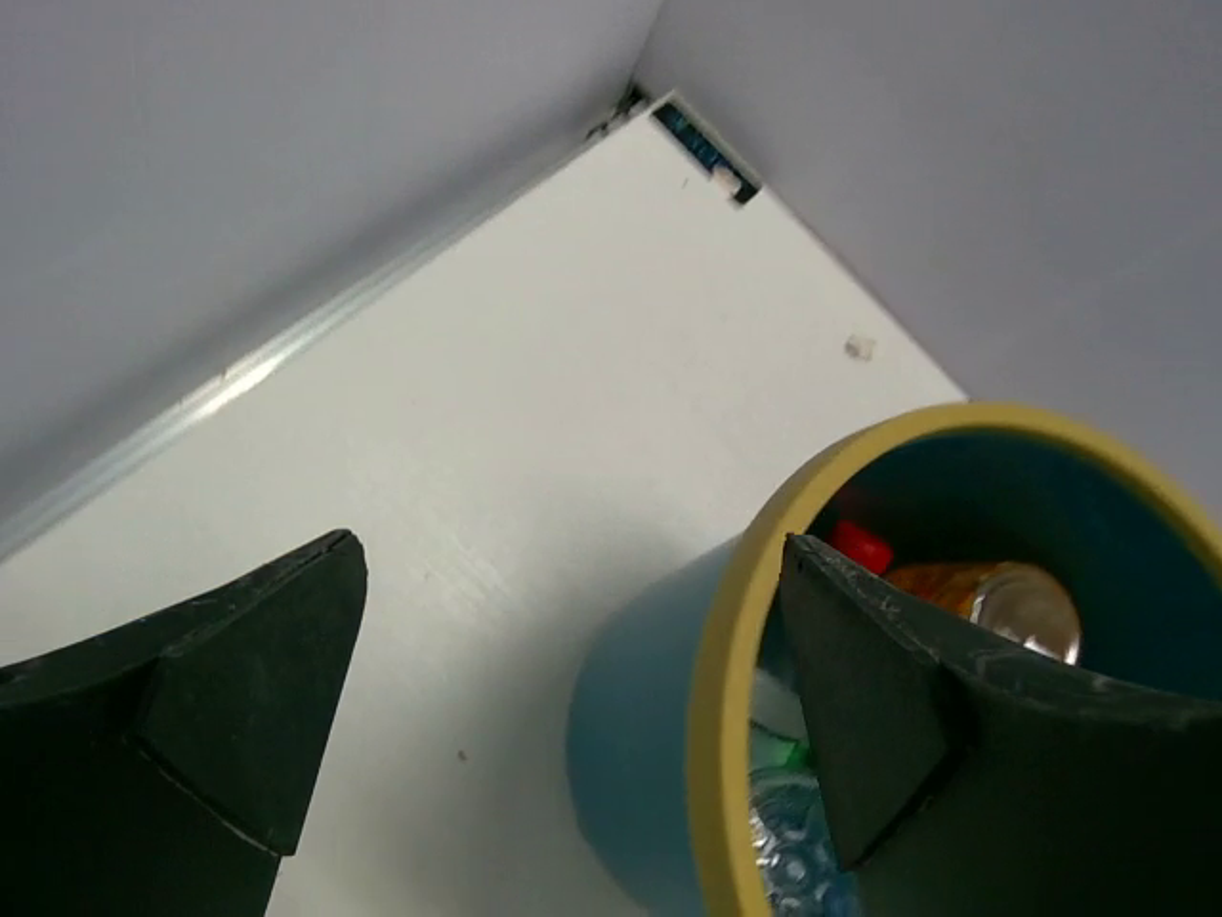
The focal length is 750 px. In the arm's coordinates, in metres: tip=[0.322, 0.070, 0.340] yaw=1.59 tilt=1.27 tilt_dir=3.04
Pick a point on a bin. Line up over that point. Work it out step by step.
Bin: pixel (1054, 495)
Where the gripper would land: (398, 682)
Offset right in the image ≈ 0.230 m
Offset up in the image ≈ 0.060 m
Image right, in the arm's axes = (cos(yaw), sin(yaw)) = (cos(1.59), sin(1.59)) = (-0.019, 1.000)
Image up, in the arm's axes = (-sin(yaw), cos(yaw)) = (-1.000, -0.019)
Move = offset right × image right + offset up × image up = 0.230 × (-0.019, 1.000) + 0.060 × (-1.000, -0.019) = (-0.064, 0.229) m
Goal = tip + move = (0.322, 0.070) + (-0.064, 0.229) = (0.258, 0.299) m
Distance to move = √((-0.064)² + 0.229²) = 0.238 m
Lined up before moving (within 0.02 m)? 0.238 ≥ 0.02, so no
